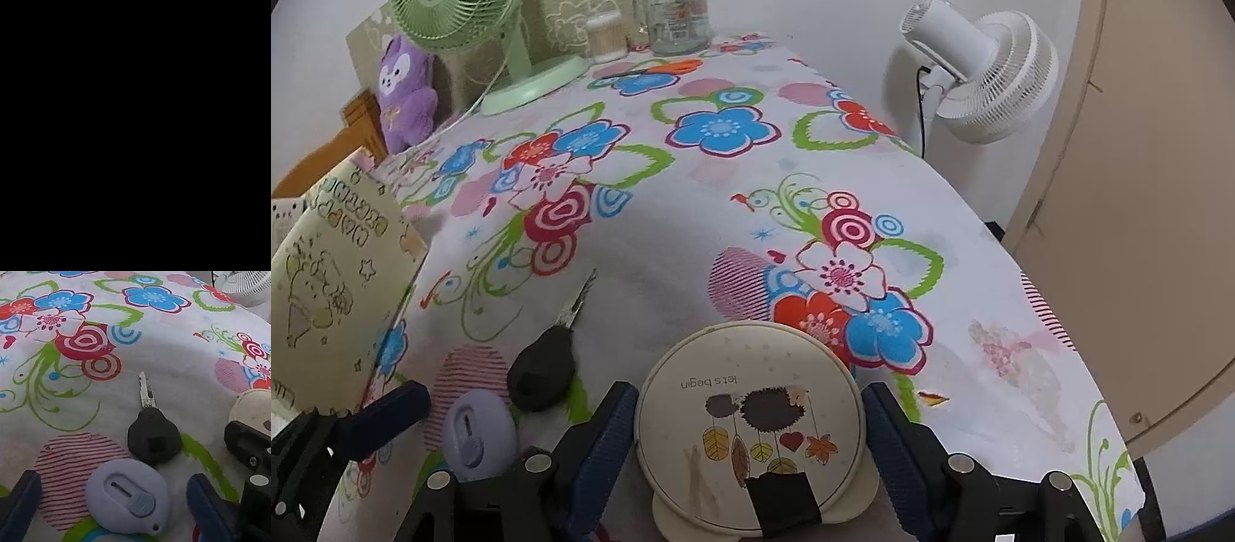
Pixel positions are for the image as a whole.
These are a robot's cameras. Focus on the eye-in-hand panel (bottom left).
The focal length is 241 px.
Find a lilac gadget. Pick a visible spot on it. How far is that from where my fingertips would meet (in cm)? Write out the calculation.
Where the fingertips would meet: at (111, 473), depth: about 13.1 cm
Lilac gadget: at (127, 499), depth: about 10.7 cm
Forward = object depth - fingertip depth = 10.7 - 13.1 = -2.4 cm
Right of the fingertips: about 0.8 cm
Down from the fingertips: about 0.7 cm
Total distance = sqrt(forward^2 + right^2 + down^2) = sqrt((-2.4)^2 + 0.8^2 + 0.7^2) = 2.6 cm
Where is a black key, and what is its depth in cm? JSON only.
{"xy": [153, 437], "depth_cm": 13.6}
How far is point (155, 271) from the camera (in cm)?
34.6
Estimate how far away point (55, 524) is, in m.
0.11
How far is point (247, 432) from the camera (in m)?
0.11
